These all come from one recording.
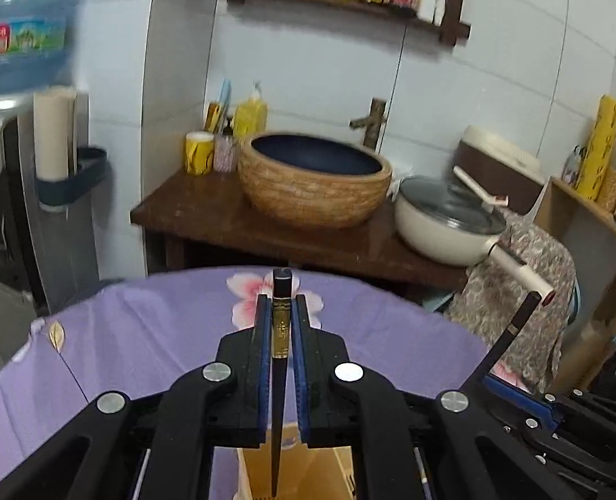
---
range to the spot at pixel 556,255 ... 27.9 in
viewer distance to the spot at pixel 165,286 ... 19.8 in
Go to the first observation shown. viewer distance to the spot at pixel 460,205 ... 29.2 in
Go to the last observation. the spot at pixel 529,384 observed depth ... 34.8 in
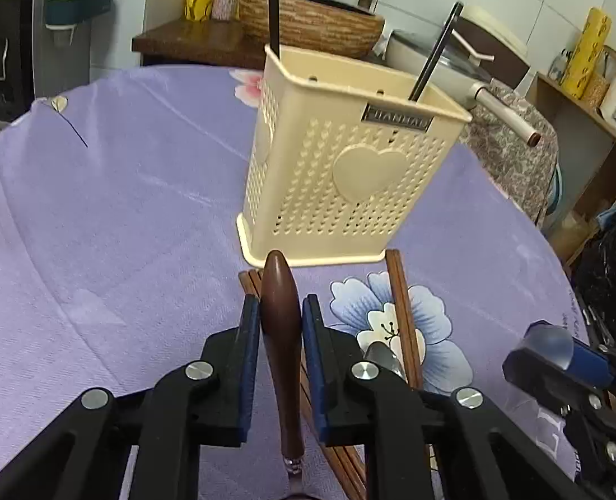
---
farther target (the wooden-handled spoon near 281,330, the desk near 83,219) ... the desk
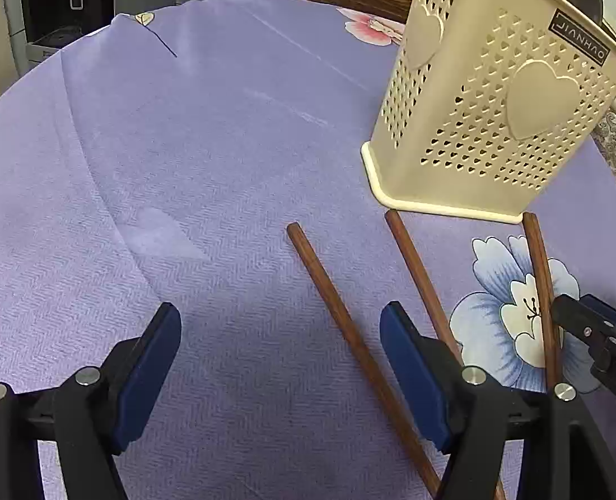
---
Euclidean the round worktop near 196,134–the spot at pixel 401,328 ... 6.9 in
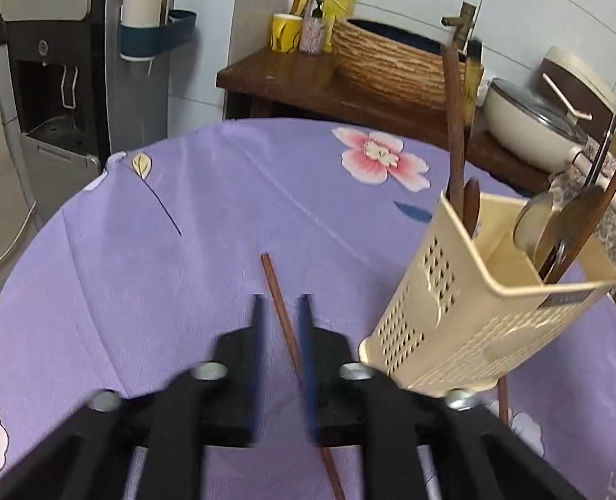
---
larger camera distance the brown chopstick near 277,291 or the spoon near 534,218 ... the brown chopstick
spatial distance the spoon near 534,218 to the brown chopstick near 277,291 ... 8.2 in
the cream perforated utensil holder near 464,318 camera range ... 5.9 in
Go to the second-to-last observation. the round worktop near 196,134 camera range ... 8.1 in
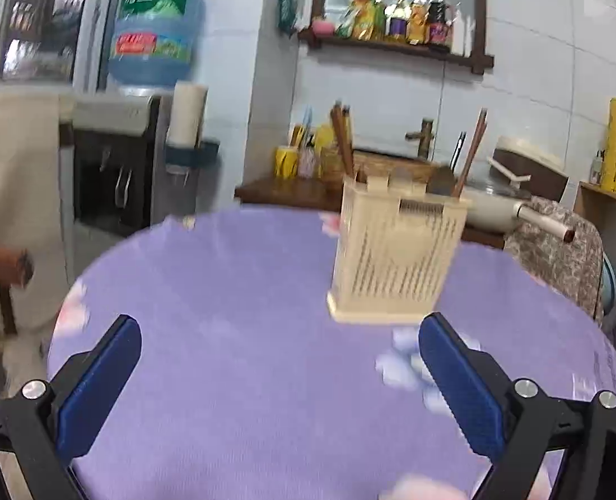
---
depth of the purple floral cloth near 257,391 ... 10.4 in
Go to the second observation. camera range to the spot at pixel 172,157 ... 13.0 in
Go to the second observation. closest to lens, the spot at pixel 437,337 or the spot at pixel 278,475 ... the spot at pixel 278,475
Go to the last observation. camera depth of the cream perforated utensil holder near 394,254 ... 14.3 in
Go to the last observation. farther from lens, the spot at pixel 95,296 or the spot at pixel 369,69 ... the spot at pixel 369,69
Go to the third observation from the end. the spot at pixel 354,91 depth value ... 11.2 in
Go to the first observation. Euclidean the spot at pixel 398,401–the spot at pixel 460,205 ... 30.0 in
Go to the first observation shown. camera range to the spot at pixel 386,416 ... 2.6 in
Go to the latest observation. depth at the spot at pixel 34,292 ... 32.0 in
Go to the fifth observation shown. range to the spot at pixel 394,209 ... 13.5 in
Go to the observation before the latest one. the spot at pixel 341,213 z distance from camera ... 15.0 in
